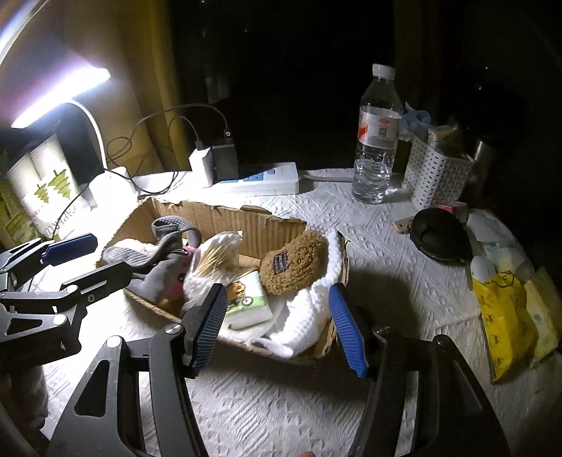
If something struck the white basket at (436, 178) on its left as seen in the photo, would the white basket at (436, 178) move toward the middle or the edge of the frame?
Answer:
the edge
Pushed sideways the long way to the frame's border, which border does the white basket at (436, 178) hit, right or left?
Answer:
left
